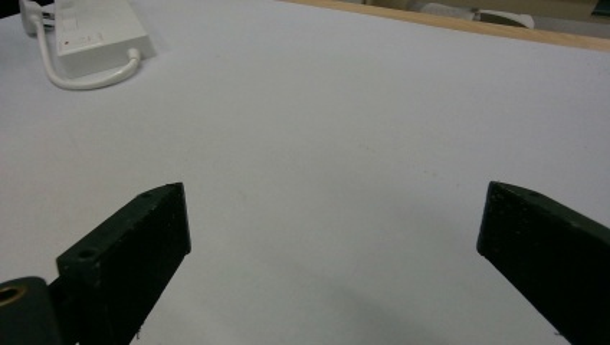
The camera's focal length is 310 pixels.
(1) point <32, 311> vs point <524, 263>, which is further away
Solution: Measured from the camera, the farther of point <32, 311> and point <524, 263> is point <524, 263>.
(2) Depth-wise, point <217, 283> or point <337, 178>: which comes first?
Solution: In this photo, of point <217, 283> and point <337, 178>, the one closer to the camera is point <217, 283>.
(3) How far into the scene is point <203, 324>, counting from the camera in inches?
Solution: In camera coordinates, point <203, 324> has a depth of 5.5 inches.
